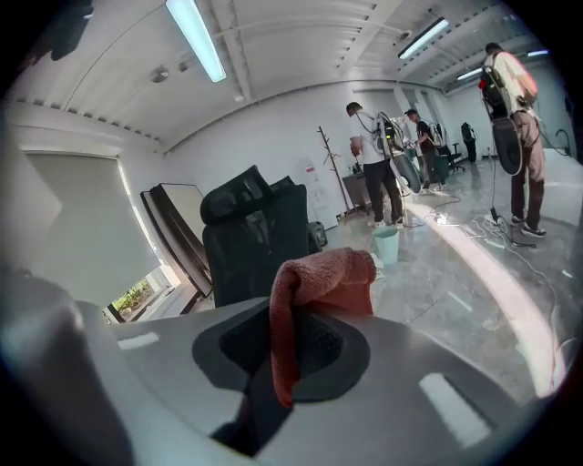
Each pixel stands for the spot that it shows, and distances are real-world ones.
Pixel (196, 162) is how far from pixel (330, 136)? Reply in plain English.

Measured point to point, pixel (330, 136) and pixel (196, 162) are 2.64 m apart.

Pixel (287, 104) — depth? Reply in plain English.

The scene depth at pixel (287, 104) is 2.10 m.

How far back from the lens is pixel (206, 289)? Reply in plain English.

Pixel (206, 289) appears at a camera distance of 1.88 m.

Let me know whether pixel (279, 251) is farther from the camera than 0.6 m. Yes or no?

no

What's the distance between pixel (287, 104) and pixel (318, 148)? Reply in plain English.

The estimated distance from pixel (318, 148) to pixel (287, 104) is 1.09 m.

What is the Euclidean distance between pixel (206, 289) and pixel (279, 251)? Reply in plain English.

Between pixel (206, 289) and pixel (279, 251), the distance is 2.08 m.

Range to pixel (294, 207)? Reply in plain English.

Relative to the camera, pixel (294, 207) sits at a depth of 0.46 m.

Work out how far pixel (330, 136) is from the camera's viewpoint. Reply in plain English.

The range from the camera to pixel (330, 136) is 2.25 m.

